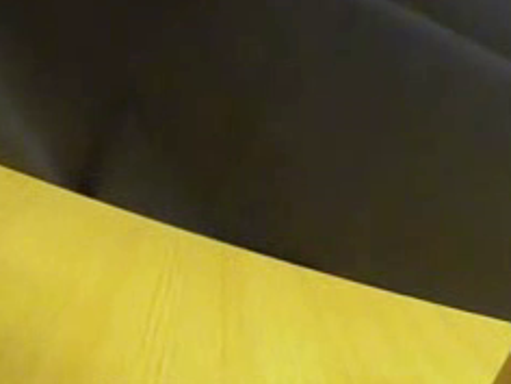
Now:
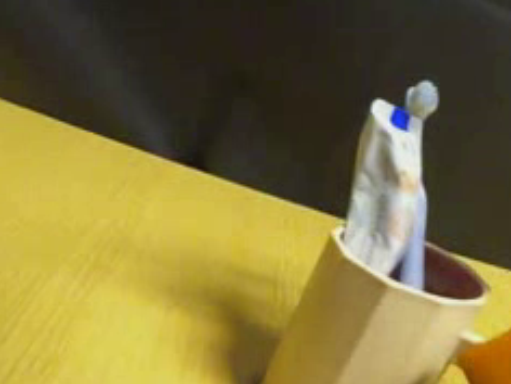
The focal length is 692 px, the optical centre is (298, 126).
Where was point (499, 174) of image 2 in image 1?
[402, 188]
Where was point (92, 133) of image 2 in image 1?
out of view
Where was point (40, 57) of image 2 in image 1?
out of view
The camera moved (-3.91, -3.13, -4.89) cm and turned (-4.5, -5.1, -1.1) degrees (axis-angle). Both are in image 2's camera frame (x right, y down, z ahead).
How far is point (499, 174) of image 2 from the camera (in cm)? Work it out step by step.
Same point in image 1: (402, 188)
Lens distortion: too large to triangulate
Estimated depth: about 63.3 cm
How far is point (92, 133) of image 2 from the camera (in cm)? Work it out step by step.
Same point in image 1: out of view, so can't triangulate
Estimated depth: about 62.9 cm
